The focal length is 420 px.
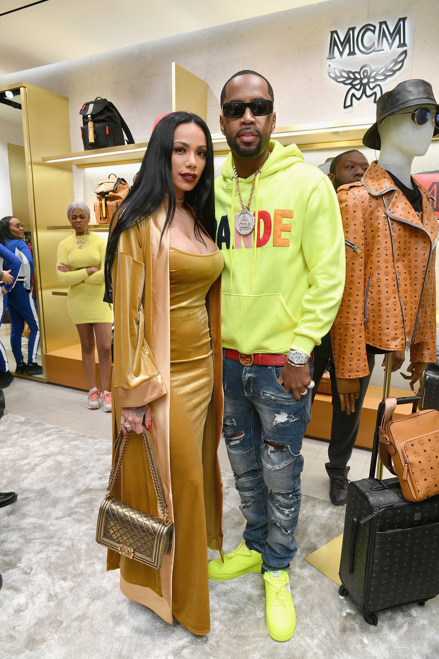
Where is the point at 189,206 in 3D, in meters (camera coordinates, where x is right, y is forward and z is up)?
(-0.11, 1.56, 0.45)

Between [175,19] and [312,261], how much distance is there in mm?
2943

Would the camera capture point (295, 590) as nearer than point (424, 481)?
No

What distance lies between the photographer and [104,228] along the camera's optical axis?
4.07 metres

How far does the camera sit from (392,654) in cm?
151

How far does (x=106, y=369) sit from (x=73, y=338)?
3.93ft

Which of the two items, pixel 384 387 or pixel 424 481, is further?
pixel 384 387

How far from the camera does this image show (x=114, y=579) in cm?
189

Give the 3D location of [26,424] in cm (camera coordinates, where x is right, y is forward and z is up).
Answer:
(-160, 351, -79)

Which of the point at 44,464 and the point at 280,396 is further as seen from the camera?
the point at 44,464

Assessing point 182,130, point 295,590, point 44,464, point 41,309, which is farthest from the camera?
point 41,309

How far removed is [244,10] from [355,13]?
0.81 metres

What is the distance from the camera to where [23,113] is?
4066 mm

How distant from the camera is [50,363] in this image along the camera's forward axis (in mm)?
4484

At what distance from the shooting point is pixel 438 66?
2904 mm

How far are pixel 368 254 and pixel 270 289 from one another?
1.60 feet

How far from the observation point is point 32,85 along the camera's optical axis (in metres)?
4.04

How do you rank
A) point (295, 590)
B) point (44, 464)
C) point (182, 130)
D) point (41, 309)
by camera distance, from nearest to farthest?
point (182, 130) < point (295, 590) < point (44, 464) < point (41, 309)

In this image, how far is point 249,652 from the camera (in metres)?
1.53

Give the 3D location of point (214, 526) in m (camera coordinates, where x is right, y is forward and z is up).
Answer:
(-0.02, 1.87, -0.87)

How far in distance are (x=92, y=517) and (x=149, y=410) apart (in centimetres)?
127

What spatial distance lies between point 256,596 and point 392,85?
3.33m

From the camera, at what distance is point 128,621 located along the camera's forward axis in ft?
5.47
